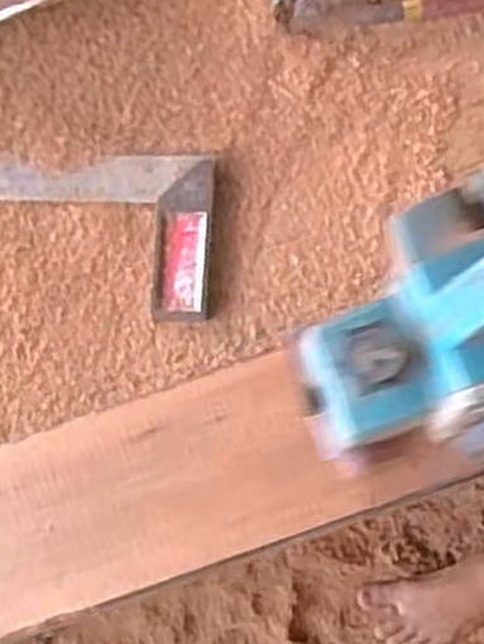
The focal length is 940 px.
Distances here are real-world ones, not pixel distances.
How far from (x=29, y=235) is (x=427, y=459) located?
0.333 m

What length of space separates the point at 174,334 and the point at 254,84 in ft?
0.641

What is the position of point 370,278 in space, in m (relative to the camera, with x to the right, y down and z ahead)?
(0.091, -0.030, 0.665)

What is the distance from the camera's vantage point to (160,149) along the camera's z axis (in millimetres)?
709

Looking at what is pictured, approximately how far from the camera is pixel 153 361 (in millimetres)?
668

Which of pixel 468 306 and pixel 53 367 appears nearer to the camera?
pixel 468 306

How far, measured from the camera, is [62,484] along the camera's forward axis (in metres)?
0.610

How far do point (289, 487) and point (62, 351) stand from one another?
0.200 m

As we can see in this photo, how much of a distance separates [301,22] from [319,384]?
0.949 ft

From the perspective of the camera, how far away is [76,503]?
1.987ft

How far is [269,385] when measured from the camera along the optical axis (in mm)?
606

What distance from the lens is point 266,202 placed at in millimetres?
687

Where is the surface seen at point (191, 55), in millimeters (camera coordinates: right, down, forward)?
(-37, -198, 720)

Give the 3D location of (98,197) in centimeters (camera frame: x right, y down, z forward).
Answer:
(-10.4, -9.0, 69.9)

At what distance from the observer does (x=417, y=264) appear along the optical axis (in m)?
0.529

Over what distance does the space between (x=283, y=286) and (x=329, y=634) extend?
698 mm

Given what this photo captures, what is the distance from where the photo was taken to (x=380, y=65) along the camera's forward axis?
0.701 meters

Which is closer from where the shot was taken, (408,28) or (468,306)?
(468,306)

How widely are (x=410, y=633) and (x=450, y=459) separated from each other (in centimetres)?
70.8

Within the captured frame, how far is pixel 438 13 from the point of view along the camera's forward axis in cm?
69.9
